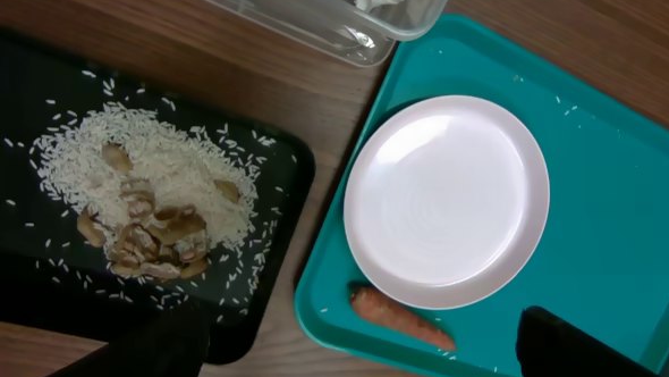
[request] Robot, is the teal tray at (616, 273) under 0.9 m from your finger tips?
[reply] yep
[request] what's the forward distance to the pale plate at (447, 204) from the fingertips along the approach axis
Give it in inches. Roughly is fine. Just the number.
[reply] 9
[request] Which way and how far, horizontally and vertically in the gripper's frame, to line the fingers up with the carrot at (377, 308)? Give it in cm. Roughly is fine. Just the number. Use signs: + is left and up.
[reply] -1, -16
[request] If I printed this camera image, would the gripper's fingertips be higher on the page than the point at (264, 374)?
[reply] yep
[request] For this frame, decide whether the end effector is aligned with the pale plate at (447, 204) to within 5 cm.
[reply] nope
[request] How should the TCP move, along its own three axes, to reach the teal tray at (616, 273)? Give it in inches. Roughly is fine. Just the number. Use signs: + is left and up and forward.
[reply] -11, -7, 9
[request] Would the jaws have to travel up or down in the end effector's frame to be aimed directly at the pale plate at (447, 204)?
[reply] down
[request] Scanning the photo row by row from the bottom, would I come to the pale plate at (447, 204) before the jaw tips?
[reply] nope
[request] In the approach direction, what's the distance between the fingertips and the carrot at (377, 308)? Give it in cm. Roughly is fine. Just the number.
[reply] 17
